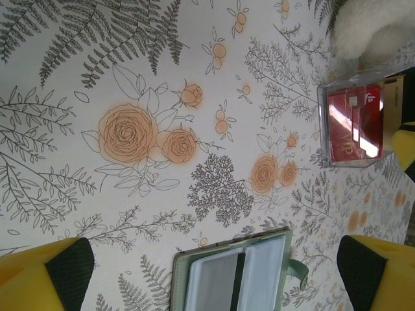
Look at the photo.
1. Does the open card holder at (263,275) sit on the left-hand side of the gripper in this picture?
No
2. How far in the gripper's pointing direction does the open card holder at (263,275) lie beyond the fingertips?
11.9 centimeters
